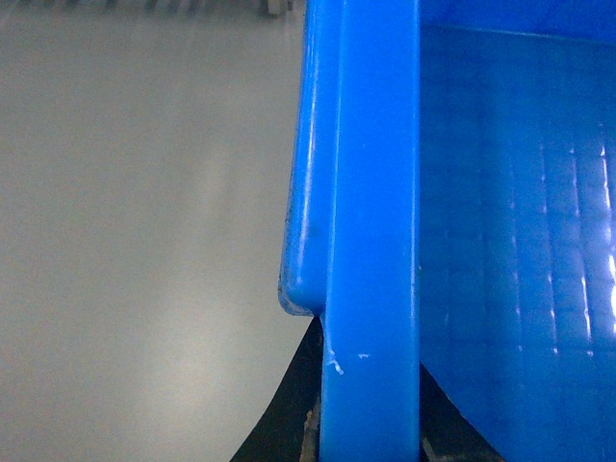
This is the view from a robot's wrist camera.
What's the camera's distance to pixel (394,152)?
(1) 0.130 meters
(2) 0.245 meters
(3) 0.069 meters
(3)
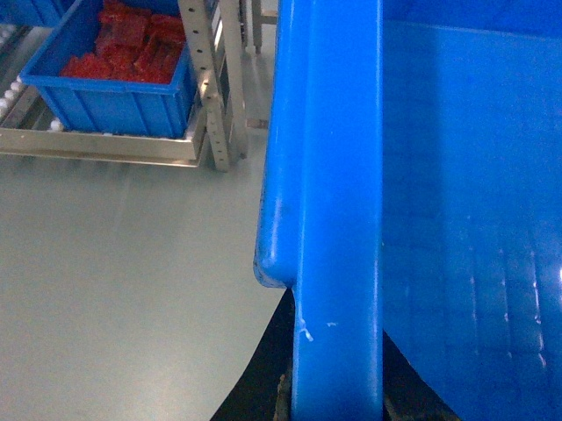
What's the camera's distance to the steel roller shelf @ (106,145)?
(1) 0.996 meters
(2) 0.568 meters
(1)
